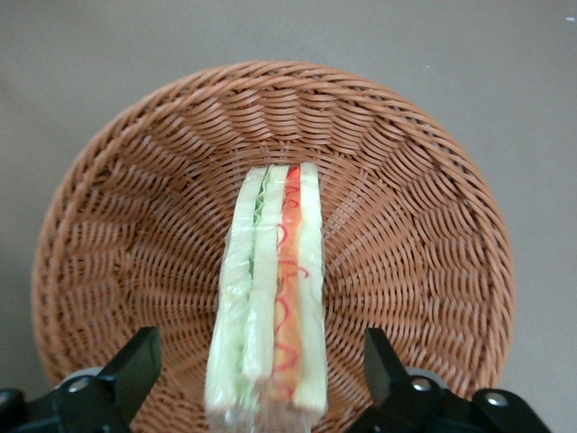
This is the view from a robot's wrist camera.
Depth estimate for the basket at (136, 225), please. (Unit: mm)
That's 247 millimeters.
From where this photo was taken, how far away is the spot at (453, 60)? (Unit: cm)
About 24.8 centimeters from the camera.
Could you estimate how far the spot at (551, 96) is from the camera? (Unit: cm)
About 25.1 centimeters.
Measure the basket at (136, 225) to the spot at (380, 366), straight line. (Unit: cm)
The distance is about 19.4 centimeters.
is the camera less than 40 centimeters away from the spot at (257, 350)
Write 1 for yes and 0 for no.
1
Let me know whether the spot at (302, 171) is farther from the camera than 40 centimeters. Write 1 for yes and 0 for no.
0
